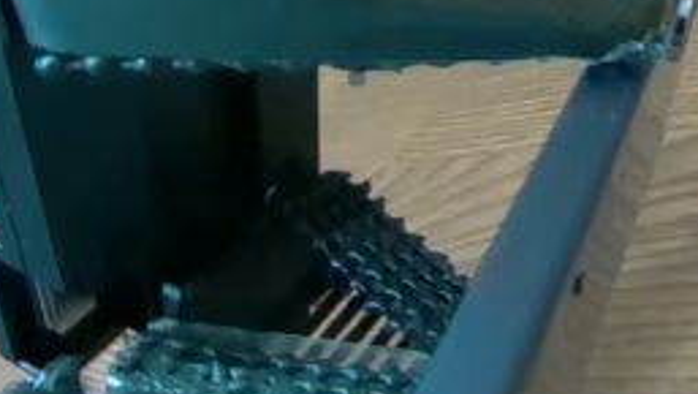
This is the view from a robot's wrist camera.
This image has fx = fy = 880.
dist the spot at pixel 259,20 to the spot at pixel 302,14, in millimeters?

5 mm

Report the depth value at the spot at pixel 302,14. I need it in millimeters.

107 mm

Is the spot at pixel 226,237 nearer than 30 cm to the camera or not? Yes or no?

Yes

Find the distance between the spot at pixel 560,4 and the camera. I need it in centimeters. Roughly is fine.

10 cm

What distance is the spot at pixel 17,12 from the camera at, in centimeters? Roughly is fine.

12 cm

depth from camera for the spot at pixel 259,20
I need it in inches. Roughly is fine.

4 in

